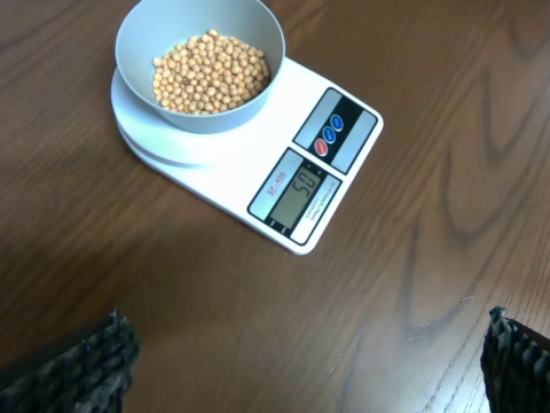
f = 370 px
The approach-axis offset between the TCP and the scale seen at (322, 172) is 23.0 centimetres.
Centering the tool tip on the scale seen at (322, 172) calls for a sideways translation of 0.8 centimetres right.
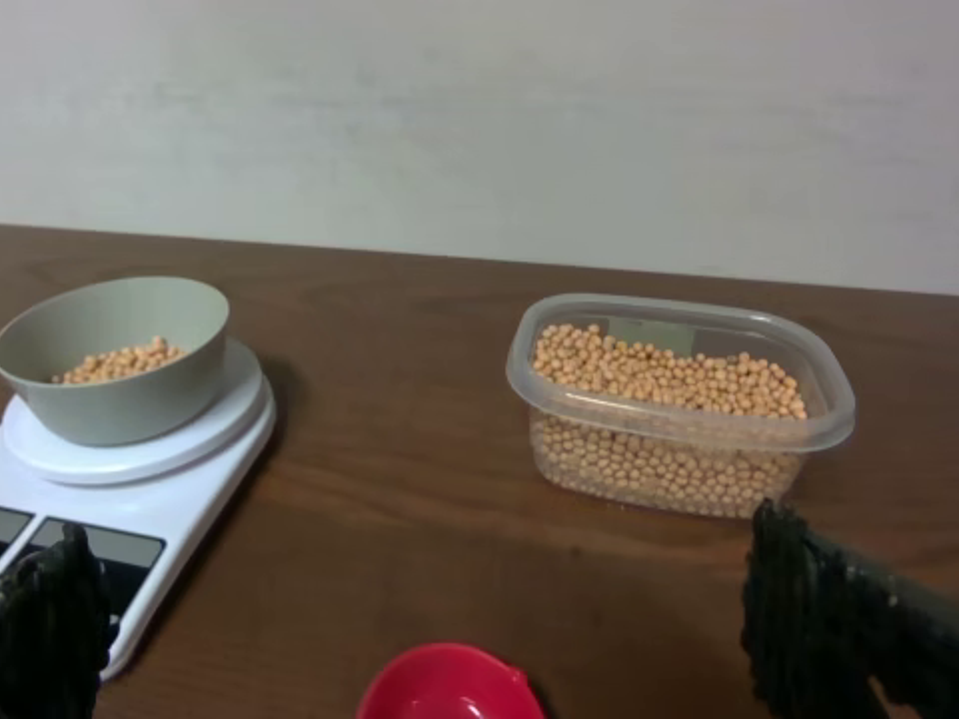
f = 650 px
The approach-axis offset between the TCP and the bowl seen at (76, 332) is 28.1 centimetres.
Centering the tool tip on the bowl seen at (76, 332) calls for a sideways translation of 19.9 centimetres left.
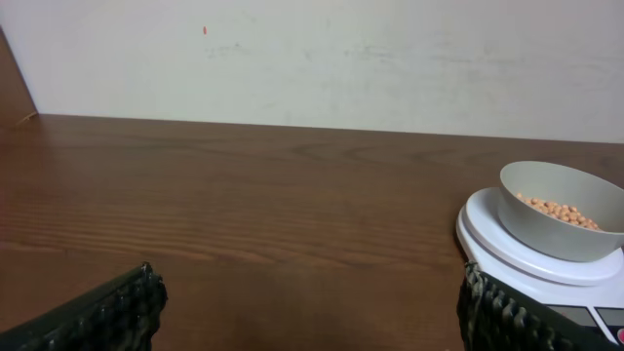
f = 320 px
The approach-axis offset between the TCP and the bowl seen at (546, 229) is 15.7 centimetres.
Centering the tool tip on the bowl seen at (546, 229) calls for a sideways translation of 20.5 centimetres right.
